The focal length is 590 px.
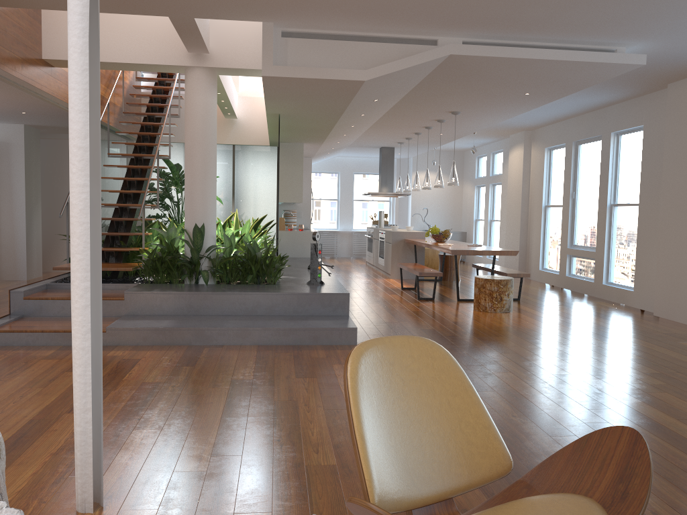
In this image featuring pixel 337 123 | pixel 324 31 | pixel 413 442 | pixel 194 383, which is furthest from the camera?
pixel 337 123

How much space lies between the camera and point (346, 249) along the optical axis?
15.2 meters

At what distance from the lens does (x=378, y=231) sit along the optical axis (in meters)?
11.7

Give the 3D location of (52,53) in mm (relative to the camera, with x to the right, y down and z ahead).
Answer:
(-2847, -2000, 5825)

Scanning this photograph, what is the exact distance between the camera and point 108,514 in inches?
87.3

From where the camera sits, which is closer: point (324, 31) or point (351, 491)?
point (351, 491)

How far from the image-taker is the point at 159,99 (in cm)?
912

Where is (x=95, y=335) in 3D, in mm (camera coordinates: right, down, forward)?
(-945, 298, 2268)

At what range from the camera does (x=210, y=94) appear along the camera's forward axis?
6.08 meters

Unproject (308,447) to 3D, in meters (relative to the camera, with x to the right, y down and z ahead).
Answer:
(-0.17, 0.92, 2.89)

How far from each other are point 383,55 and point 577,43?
1771mm

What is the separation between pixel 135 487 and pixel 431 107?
6.36m

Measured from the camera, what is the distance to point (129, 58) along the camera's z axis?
5909 mm

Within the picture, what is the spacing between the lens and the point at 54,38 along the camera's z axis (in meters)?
5.82

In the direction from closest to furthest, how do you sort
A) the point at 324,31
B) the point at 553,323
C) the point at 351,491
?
the point at 351,491 → the point at 324,31 → the point at 553,323

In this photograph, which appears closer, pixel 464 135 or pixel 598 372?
pixel 598 372

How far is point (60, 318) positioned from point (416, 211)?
1049cm

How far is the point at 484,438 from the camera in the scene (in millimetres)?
1888

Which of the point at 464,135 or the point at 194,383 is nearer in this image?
the point at 194,383

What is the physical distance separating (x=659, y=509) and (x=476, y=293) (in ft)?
15.9

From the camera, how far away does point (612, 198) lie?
27.4ft

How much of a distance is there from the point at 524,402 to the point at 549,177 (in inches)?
295

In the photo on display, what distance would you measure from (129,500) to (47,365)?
232 centimetres
